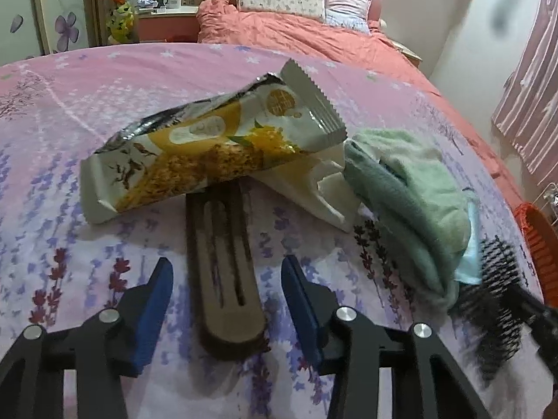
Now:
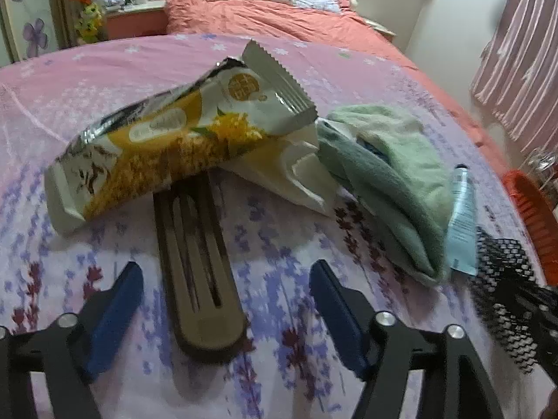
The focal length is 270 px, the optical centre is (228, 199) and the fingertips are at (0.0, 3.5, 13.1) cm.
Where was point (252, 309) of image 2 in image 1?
[271, 312]
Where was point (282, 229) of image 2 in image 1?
[304, 240]
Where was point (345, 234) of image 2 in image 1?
[361, 251]
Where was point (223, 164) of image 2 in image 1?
[255, 173]
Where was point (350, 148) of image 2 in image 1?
[373, 170]
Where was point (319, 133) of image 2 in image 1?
[345, 153]
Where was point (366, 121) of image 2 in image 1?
[388, 145]
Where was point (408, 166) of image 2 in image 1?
[424, 190]
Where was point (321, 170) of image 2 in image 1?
[345, 188]
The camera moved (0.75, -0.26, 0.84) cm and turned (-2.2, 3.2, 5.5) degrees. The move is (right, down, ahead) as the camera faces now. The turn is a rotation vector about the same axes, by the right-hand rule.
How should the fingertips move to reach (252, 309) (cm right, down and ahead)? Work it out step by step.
In image 1: (271, 312)
Lens distortion: small
With the camera's turn undone = (271, 312) rotated by (2.2, -3.2, -5.5) degrees = (265, 295)
Disparity in y = 295 - 309 = -14 px
Pixels from centre = 295 - 199 = 96 px
Depth = (focal length × move down - pixels from centre × move ahead) / disparity = (270 × (-0.26) - 96 × 0.84) / (-14) = (-70.2 - 80.64) / (-14) = -150.84 / (-14) = 10.8 cm
Right of the camera ≈ 1.0 cm
Down from the camera ≈ 4.7 cm
Offset = (right, down, depth) - fingertips = (1.0, 4.7, 10.8) - (0.0, 3.5, 13.1) = (1.0, 1.2, -2.3) cm
Between the fingers? maybe
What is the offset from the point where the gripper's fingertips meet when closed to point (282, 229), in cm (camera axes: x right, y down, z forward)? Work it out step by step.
In image 1: (304, 240)
Lens distortion: small
With the camera's turn undone = (304, 240) rotated by (2.2, -3.2, -5.5) degrees = (291, 222)
Disparity in x = 291 - 282 = 9 px, too small to triangulate
Estimated depth ≈ 14.4 cm
Right of the camera = (x - centre x) × depth / focal length = (282 - 228) × 14.4 / 270 = 2.9 cm
Down from the camera = (y - centre y) × depth / focal length = (229 - 199) × 14.4 / 270 = 1.6 cm
Offset = (right, down, depth) - fingertips = (2.9, 1.6, 14.4) - (0.0, 3.5, 13.1) = (2.9, -1.9, 1.3) cm
Between the fingers? no
